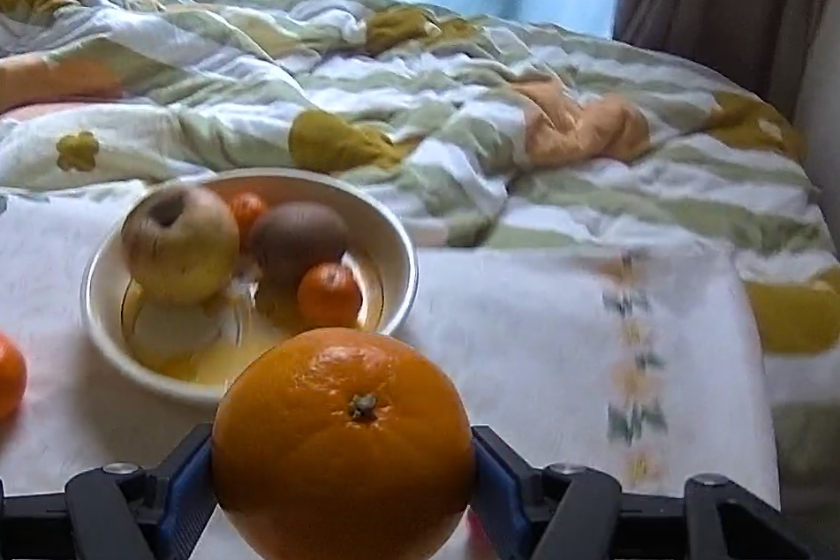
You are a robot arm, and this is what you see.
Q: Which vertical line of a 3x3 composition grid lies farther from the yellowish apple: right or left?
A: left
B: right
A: B
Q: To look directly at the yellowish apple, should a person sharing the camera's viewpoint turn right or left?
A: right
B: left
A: B
